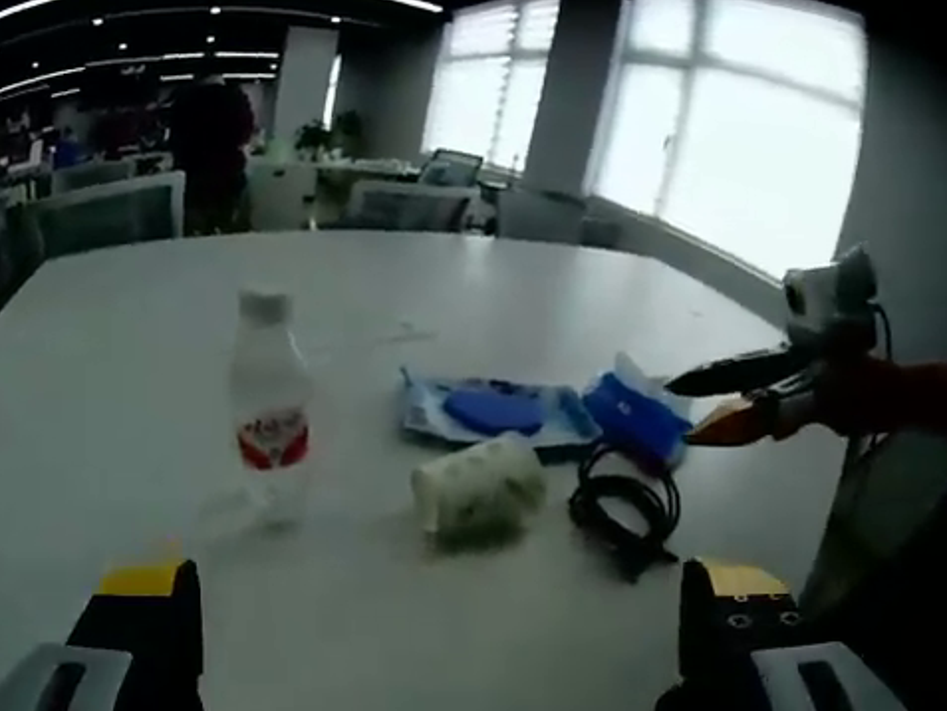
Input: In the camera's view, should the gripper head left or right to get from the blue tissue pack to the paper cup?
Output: Left
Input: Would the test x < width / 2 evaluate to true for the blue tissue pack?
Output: No
